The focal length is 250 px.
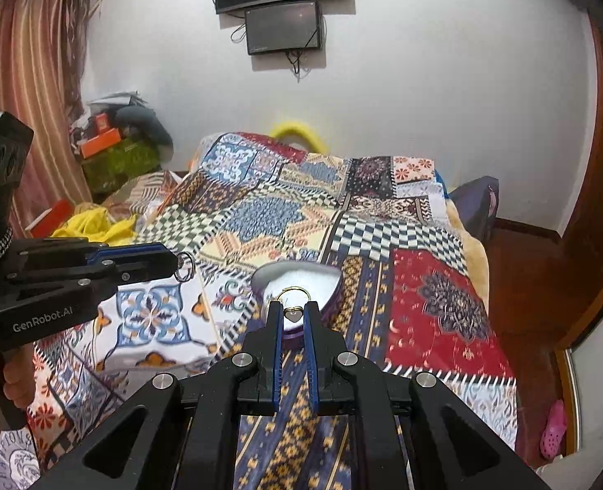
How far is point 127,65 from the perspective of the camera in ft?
3.895

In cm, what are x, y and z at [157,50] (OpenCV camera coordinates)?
(-94.2, -131.6, 112.7)

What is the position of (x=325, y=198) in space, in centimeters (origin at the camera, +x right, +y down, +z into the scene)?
(5.7, -11.0, 59.1)

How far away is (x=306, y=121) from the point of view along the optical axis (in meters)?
1.327

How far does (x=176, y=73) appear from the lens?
4.042ft

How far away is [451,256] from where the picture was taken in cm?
38.3

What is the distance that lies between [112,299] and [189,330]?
0.109 meters

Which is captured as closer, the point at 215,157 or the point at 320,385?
the point at 320,385

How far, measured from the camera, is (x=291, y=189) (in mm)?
618

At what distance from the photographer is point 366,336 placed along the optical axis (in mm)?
233

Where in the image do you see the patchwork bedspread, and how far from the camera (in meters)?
(420, 296), 0.265 meters

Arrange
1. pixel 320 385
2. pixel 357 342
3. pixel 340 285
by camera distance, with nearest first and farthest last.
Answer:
1. pixel 320 385
2. pixel 357 342
3. pixel 340 285

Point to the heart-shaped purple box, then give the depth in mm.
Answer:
(333, 293), 244 mm

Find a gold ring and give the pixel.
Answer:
(294,300)

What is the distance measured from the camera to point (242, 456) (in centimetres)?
14.4

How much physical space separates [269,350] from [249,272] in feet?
0.811

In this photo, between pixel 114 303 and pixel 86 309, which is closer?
pixel 86 309

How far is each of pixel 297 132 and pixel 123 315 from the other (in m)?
1.335

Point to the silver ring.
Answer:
[183, 260]

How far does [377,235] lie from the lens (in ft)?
1.252

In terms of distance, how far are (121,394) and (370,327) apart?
0.838 ft
